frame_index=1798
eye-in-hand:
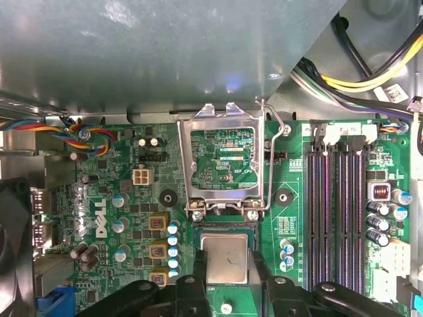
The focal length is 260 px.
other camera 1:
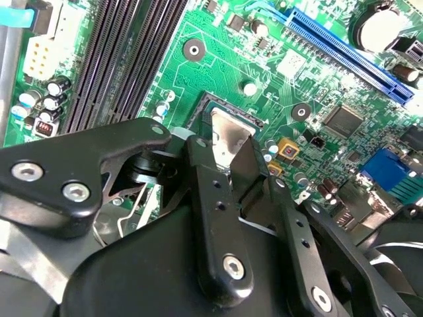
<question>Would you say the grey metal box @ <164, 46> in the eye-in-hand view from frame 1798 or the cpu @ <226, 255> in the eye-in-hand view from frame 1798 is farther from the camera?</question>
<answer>The cpu.</answer>
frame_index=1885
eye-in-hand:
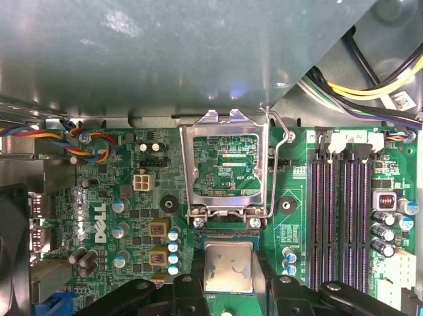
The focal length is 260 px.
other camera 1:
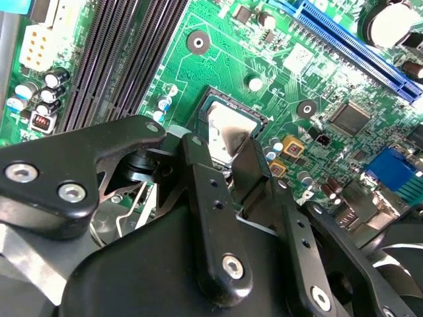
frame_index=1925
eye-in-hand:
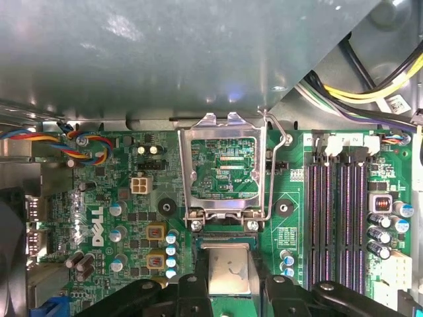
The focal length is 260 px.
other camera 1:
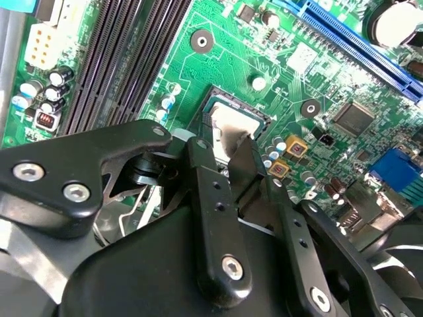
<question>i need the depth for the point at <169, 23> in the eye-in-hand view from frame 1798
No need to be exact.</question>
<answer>6 cm.</answer>
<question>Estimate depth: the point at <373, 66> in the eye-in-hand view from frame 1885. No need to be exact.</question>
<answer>17 cm.</answer>
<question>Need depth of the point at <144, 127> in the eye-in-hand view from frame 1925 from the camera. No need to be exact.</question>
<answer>18 cm.</answer>
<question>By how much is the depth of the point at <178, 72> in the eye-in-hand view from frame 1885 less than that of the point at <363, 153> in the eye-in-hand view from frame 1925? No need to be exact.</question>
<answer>6 cm.</answer>
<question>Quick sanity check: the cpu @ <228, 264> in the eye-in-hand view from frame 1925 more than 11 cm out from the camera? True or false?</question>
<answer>True.</answer>
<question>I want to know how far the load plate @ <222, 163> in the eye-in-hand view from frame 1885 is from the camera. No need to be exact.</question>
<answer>17 cm.</answer>
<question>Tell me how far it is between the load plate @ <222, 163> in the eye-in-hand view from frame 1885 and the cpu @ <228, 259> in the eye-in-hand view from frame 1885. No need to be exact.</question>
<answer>6 cm.</answer>
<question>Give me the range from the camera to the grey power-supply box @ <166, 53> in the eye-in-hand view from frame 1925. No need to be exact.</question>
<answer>6 cm.</answer>
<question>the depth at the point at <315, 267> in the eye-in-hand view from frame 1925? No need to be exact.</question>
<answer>16 cm.</answer>
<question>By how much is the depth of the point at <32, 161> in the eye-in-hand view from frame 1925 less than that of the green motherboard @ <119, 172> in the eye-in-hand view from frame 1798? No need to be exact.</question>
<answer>3 cm.</answer>
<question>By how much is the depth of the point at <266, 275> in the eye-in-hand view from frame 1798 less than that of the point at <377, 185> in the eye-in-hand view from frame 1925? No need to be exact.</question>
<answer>3 cm.</answer>
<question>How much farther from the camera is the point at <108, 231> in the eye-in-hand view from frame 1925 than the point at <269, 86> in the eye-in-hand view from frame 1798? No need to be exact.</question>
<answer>6 cm.</answer>
